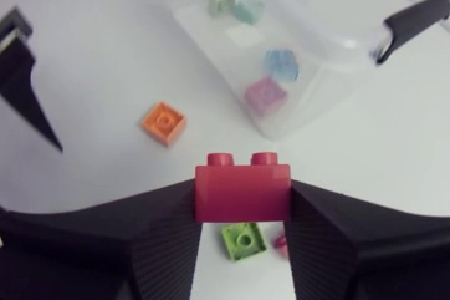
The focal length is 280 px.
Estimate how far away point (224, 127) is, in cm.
29.1
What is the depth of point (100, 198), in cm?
23.5
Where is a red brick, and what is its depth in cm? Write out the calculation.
Pixel: (243, 188)
Opposite edges: (242, 164), (242, 222)
Apparent span = 222 - 164 = 58 px
Actual span: about 2.0 cm
Depth = focal length * actual span / apparent span = 280 * 2.0 / 58 = 9.7 cm
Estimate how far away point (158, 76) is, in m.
0.31
